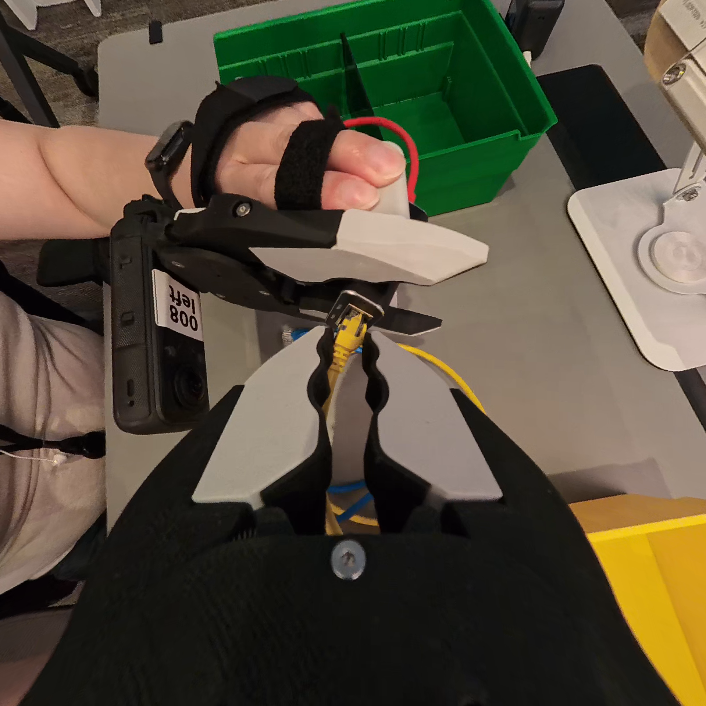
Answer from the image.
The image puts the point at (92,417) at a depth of 35 centimetres.
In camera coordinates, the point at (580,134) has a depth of 38 centimetres.
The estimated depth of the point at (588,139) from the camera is 38 centimetres.
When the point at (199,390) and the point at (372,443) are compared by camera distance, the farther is the point at (199,390).
